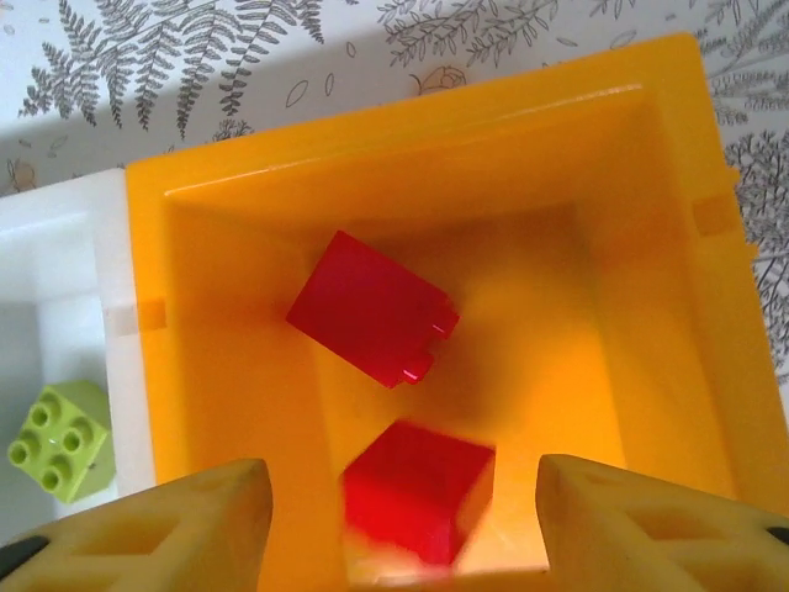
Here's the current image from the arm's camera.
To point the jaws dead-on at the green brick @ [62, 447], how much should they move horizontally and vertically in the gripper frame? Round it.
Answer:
0.12 meters left, 0.05 meters down
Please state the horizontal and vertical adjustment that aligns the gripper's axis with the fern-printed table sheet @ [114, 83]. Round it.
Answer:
0.12 meters left, 0.07 meters up
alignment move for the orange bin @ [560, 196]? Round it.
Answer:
0.05 meters right, 0.04 meters up
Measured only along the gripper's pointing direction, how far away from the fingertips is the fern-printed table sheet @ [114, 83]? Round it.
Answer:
0.15 meters
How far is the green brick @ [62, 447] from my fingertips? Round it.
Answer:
0.14 meters
